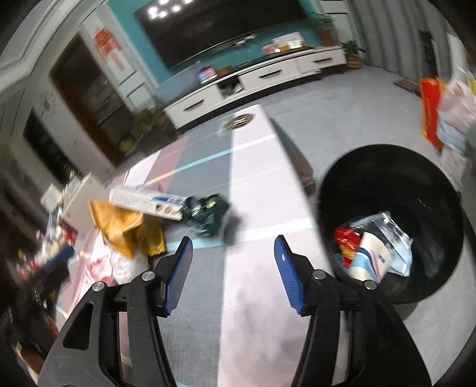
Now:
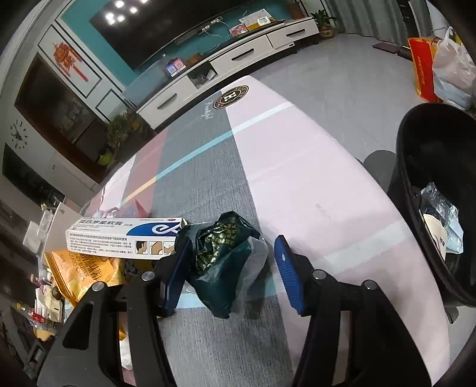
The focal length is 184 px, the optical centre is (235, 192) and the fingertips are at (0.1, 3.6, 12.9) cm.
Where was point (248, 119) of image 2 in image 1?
[247, 141]
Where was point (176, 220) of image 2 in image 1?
[183, 198]
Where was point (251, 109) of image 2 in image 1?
[251, 134]
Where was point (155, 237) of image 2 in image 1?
[168, 204]
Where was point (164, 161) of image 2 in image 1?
[182, 161]
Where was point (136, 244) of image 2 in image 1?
[156, 206]
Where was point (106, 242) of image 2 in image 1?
[137, 201]
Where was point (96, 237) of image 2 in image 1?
[131, 197]
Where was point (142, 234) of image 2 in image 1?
[161, 201]
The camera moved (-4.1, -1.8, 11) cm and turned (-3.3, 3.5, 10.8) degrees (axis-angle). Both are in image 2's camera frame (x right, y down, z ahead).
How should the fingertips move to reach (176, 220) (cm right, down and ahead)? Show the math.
In image 1: (183, 198)
Lens distortion: small
Without the rotation = (183, 198) rotated by (3.3, -3.5, -10.8) degrees = (172, 198)
Disparity in y = 198 - 220 = -22 px
Pixels from centre = 198 - 192 = 6 px
Depth = (focal length · move down - pixels from centre · move ahead) / disparity = (184 · (-1.8) - 6 · 11) / (-22) = (-331.2 - 66) / (-22) = -397.2 / (-22) = 18.1 cm
Right of the camera ≈ -6.1 cm
Down from the camera ≈ 2.9 cm
Offset = (right, down, depth) - fingertips = (-6.1, 2.9, 18.1) - (0.1, 3.6, 12.9) = (-6.2, -0.7, 5.2) cm
Is that point where the fingertips would close? no
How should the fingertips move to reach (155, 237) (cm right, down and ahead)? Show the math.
In image 1: (168, 204)
Lens distortion: small
Without the rotation = (168, 204) rotated by (3.3, -3.5, -10.8) degrees = (158, 207)
Disparity in y = 207 - 237 = -30 px
Pixels from centre = 207 - 192 = 15 px
Depth = (focal length · move down - pixels from centre · move ahead) / disparity = (184 · (-1.8) - 15 · 11) / (-30) = (-331.2 - 165) / (-30) = -496.2 / (-30) = 16.5 cm
Right of the camera ≈ -7.9 cm
Down from the camera ≈ 4.4 cm
Offset = (right, down, depth) - fingertips = (-7.9, 4.4, 16.5) - (0.1, 3.6, 12.9) = (-8.0, 0.8, 3.6) cm
Is that point where the fingertips would close? no
